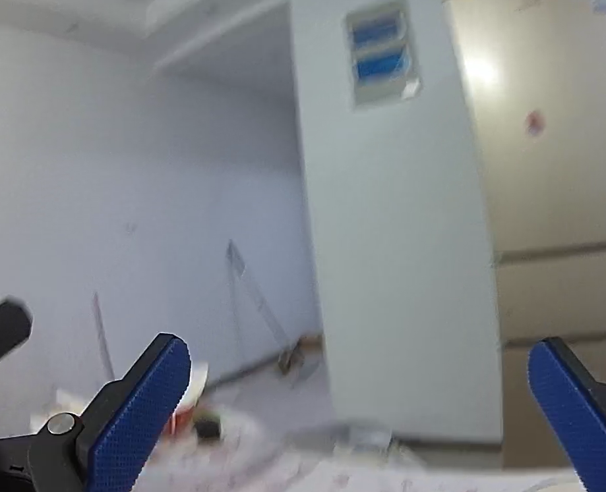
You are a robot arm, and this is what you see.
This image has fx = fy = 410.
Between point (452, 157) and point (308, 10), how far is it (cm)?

Estimated: 111.3 cm.

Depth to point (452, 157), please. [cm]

Point (452, 157) sits about 154.0 cm away.

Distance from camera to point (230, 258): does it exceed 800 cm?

No

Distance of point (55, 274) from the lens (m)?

Roughly 2.052 m from the viewpoint.

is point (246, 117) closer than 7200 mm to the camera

Yes

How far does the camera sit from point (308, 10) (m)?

Its depth is about 1.872 m.

